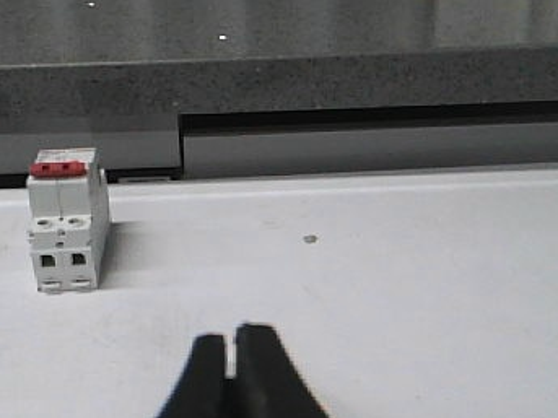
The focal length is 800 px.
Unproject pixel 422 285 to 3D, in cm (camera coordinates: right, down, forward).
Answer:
(8.2, 4.4, 47.0)

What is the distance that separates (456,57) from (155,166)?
0.745 ft

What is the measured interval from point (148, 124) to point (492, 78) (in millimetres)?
240

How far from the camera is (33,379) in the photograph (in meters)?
0.399

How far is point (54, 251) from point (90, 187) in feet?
0.136

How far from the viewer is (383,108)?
0.594 m

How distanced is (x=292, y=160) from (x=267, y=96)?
65 mm

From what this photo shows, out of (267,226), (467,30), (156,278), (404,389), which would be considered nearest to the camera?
(404,389)

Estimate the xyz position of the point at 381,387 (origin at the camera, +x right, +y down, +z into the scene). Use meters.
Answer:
(0.049, 0.086, 0.396)

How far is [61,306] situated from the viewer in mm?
452

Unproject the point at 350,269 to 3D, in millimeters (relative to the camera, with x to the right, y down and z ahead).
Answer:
(43, 36, 486)

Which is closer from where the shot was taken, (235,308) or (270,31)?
(235,308)

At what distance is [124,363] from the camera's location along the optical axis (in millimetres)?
409

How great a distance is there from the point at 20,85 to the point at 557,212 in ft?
1.206

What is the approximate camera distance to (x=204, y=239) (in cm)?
51.4

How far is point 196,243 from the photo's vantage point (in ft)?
1.680

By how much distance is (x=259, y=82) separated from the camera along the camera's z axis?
0.543 m

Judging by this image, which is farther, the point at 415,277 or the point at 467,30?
the point at 467,30

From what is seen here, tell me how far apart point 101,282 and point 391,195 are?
21.2cm

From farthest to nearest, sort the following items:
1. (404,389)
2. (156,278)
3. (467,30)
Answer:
(467,30) > (156,278) > (404,389)

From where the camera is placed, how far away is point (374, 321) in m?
0.441

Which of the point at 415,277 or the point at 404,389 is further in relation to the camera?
the point at 415,277

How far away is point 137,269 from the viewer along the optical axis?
48.6cm
